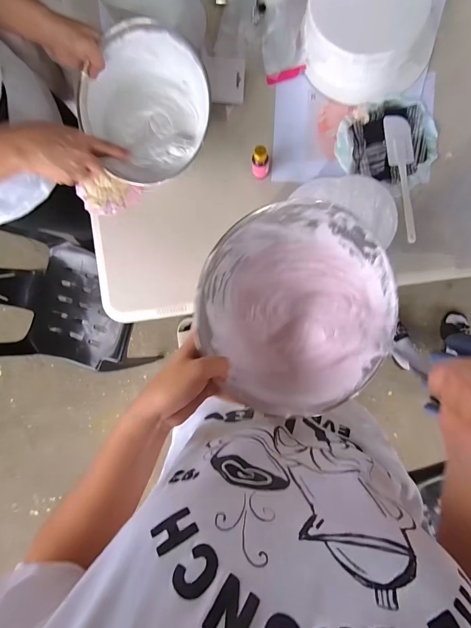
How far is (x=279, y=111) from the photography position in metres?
0.612

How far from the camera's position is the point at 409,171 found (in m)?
0.585

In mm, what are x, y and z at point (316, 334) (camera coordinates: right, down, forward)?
(102, 27, 393)

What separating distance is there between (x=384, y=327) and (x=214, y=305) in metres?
0.214

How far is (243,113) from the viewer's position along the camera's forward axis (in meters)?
0.604

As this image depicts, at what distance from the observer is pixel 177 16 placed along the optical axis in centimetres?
59.0

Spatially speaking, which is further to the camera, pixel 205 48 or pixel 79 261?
pixel 79 261

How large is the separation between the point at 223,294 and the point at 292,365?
13.0 centimetres

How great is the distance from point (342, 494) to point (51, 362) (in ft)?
4.915

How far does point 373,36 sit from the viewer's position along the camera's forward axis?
0.505 m

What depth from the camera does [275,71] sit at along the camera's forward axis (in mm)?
618

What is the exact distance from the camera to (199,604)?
176 mm

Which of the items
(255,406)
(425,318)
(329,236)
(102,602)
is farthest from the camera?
(425,318)

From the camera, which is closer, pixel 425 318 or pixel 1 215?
pixel 1 215

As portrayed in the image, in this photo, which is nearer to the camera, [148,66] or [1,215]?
[148,66]

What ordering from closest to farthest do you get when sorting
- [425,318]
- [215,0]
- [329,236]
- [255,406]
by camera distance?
[255,406] < [329,236] < [215,0] < [425,318]

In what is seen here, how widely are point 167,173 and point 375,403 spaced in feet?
3.889

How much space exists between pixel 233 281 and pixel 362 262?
0.538 ft

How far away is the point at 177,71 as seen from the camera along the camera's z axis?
562 mm

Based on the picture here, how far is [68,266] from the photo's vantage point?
100.4 cm

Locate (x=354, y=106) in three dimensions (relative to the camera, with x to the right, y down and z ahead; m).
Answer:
(0.228, -0.398, 0.596)

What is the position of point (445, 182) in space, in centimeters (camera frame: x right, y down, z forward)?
(39.3, -24.6, 58.2)

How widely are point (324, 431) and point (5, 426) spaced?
5.341ft
